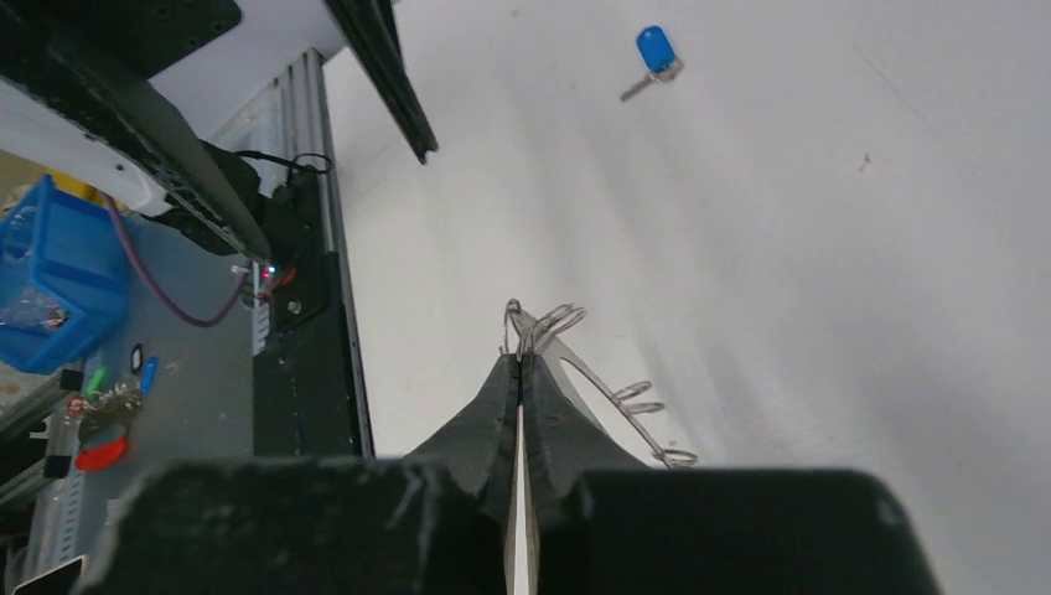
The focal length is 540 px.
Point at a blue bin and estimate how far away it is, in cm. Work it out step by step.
Pixel: (63, 259)
Endpoints: (64, 192), (64, 363)
Span in pixels = 363 - 192 = 171 px
True span ≈ 25.0 cm
Distance = focal length · true span / span in pixels = 540 · 25.0 / 171 = 78.9 cm
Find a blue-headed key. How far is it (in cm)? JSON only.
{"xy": [662, 61], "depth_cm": 41.2}
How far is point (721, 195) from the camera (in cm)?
35.9
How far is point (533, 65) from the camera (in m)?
0.491
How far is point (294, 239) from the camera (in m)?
0.570
